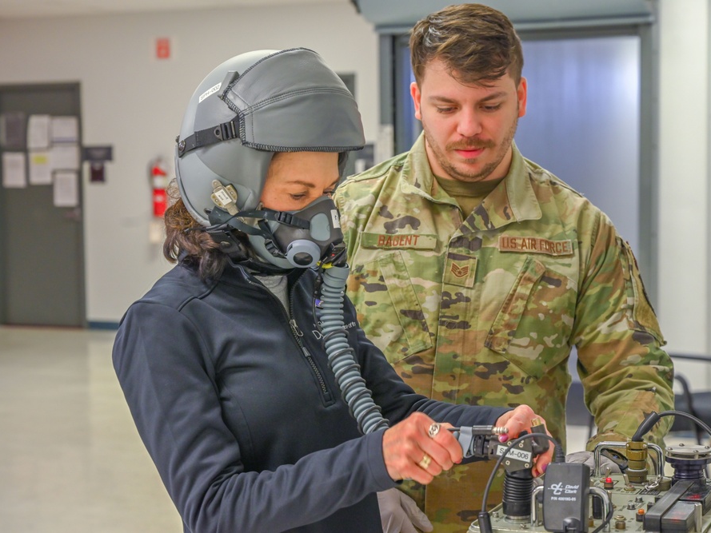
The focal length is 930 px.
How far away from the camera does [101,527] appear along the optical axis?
3.90 metres

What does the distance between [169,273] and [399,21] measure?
3.60 metres

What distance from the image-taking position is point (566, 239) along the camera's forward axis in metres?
1.94

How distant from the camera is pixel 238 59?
51.3 inches

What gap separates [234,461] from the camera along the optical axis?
1.19 meters

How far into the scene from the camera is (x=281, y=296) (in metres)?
1.38

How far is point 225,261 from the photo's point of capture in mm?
1300

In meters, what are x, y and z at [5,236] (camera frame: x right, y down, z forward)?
(-3.41, -0.30, 9.09)

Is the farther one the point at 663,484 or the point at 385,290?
the point at 385,290

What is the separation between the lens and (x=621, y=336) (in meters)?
1.85

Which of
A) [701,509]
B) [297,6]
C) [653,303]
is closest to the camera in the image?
[701,509]

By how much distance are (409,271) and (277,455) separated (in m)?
0.80

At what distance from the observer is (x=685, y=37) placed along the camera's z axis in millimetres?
5015

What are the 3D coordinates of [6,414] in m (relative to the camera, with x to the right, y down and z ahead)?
(-2.16, 0.92, 5.79)

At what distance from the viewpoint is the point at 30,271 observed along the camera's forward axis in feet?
29.6

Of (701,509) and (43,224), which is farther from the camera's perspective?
(43,224)

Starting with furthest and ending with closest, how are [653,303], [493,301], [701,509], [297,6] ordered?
[297,6] > [653,303] > [493,301] > [701,509]

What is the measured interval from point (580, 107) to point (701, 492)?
13.0 ft

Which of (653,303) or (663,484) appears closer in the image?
(663,484)

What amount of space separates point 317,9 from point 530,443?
23.4 ft

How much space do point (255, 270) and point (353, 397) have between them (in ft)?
0.75

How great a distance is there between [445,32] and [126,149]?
7.06 m

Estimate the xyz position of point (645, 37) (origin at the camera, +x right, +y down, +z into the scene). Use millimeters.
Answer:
(1495, -1178, 4794)
